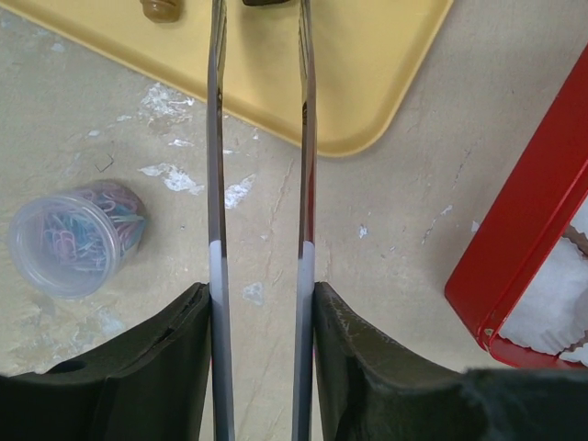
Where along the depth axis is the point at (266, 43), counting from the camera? 22.8 centimetres
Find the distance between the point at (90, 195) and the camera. 22.7 centimetres
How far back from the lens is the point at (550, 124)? 22.7 centimetres
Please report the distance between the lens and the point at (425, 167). 24.6 centimetres
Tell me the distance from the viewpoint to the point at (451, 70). 23.1 centimetres
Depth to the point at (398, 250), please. 26.1 centimetres
